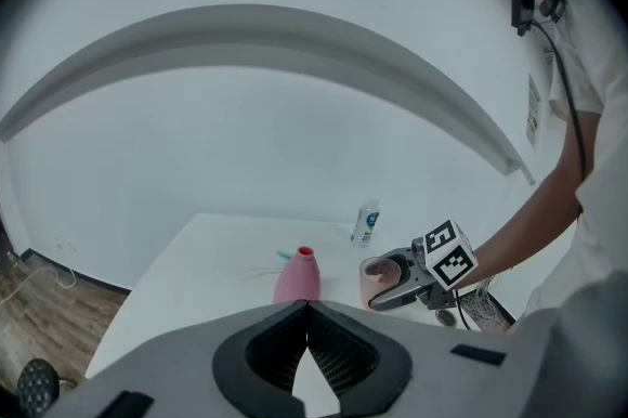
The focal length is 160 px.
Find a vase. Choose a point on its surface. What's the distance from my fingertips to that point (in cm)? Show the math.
Where the fingertips would meet: at (318, 297), depth ≈ 11.0 cm
Vase: at (299, 276), depth ≈ 23.4 cm
Ahead = object depth - fingertip depth = 23.4 - 11.0 = 12.4 cm
Right of the fingertips ≈ -2.0 cm
Down from the fingertips ≈ 2.8 cm
Straight-line distance = sqrt(ahead^2 + right^2 + down^2) = sqrt(12.4^2 + (-2.0)^2 + 2.8^2) = 12.9 cm
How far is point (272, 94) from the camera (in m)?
0.500
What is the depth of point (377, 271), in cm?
31.9
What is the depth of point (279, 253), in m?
0.435
